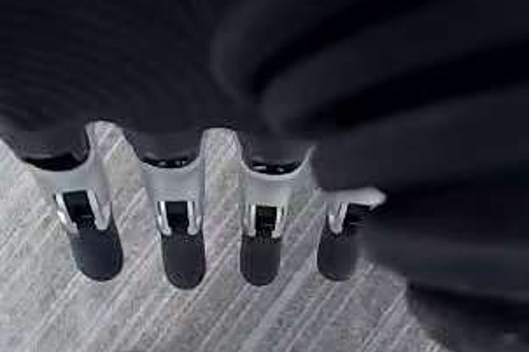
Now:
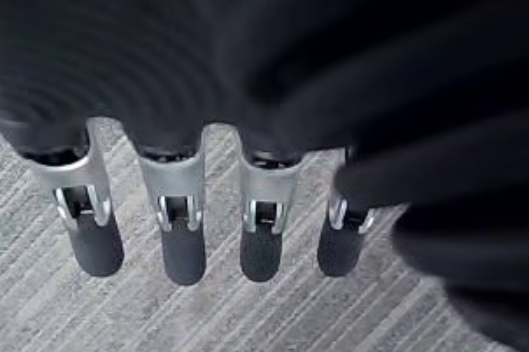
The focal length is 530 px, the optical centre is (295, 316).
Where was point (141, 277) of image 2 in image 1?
[34, 268]
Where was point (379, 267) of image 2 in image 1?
hidden
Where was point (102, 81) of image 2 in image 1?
on the gripper
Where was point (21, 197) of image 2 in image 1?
out of view
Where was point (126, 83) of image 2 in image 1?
on the gripper
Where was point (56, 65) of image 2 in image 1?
on the gripper
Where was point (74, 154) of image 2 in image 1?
on the gripper
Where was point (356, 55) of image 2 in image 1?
on the gripper
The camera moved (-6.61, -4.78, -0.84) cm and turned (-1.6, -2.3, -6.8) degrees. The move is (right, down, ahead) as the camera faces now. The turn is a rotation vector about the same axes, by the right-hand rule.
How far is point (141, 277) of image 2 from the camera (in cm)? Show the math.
Match in image 1: (34, 268)
Lens distortion: small
Without the rotation = (34, 268) rotated by (1.6, 2.3, 6.8) degrees = (67, 225)
Shift in x = 67 − 141 = -74 px
Pixels from centre = 67 − 295 = -228 px
Depth = (focal length × move right − pixels from centre × move ahead) / shift = (530 × (-6.61) − (-228) × (-0.84)) / (-74) = (-3503.3 − 191.52) / (-74) = -3694.82 / (-74) = 49.9 cm
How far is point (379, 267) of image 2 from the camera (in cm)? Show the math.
Match in image 1: hidden, so can't triangulate
Depth by eye ≈ 50.0 cm
